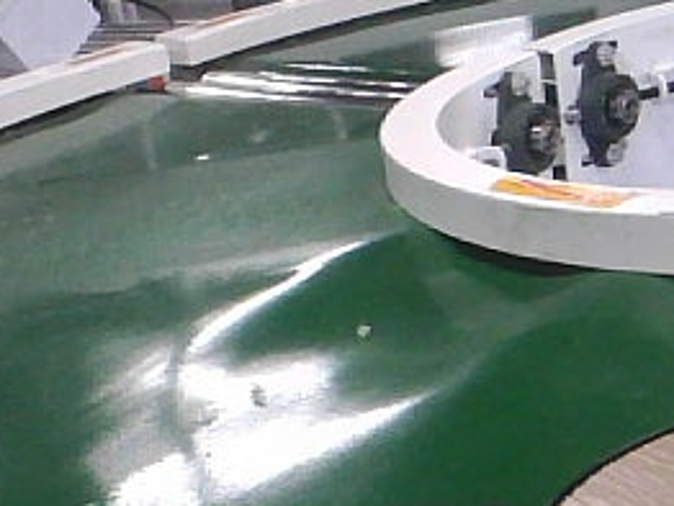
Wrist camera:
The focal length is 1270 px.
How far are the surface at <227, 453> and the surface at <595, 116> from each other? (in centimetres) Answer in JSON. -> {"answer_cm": 60.3}
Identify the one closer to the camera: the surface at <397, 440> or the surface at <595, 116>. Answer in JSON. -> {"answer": "surface at <397, 440>"}
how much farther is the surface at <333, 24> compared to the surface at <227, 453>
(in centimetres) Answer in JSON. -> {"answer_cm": 96.4}
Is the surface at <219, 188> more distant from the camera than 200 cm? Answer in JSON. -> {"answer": false}
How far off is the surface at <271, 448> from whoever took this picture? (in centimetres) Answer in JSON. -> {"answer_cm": 53.5}
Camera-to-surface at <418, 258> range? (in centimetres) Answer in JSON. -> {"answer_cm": 72.8}
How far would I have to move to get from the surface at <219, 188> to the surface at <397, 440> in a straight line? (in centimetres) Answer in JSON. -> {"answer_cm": 44.6}
